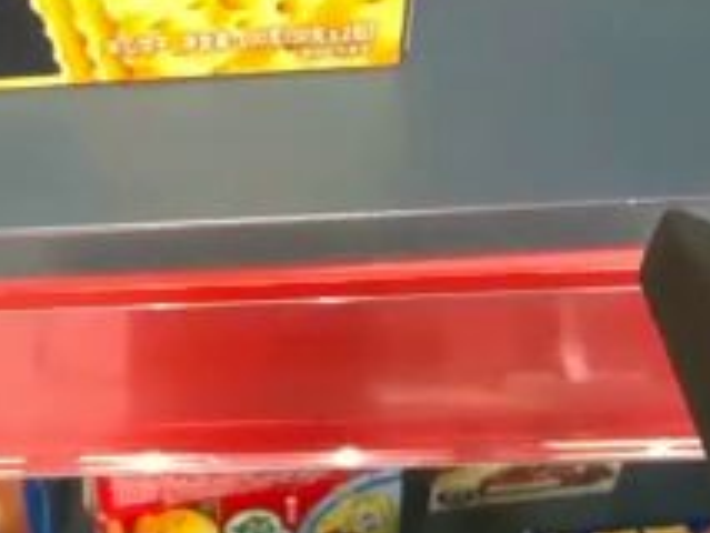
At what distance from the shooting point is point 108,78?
22.4cm

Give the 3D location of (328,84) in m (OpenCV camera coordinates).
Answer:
(-0.006, -0.037, 0.229)

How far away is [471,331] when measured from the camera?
0.679 feet

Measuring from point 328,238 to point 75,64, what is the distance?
6.5cm

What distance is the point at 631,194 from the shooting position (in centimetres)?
21.5

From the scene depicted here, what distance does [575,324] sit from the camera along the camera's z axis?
0.686ft

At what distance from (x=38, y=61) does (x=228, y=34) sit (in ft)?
0.13

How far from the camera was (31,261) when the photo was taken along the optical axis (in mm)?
198

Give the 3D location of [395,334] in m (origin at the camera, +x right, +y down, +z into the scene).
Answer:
(0.006, 0.013, 0.205)

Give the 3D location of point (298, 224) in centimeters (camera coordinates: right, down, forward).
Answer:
(-1.1, -0.8, 20.4)

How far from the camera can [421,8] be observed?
0.25m

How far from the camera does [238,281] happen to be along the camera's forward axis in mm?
198

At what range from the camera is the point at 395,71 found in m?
0.23

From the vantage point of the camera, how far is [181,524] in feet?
1.74

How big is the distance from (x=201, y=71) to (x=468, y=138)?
0.06 metres

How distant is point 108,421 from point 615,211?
0.334 ft

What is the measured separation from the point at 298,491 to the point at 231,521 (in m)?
0.04
